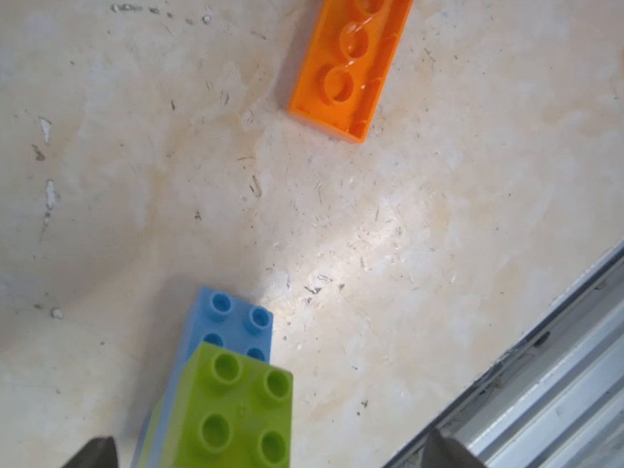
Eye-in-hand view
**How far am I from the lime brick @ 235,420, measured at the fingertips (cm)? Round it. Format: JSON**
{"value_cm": 1}

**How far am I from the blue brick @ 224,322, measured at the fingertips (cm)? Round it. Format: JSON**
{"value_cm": 5}

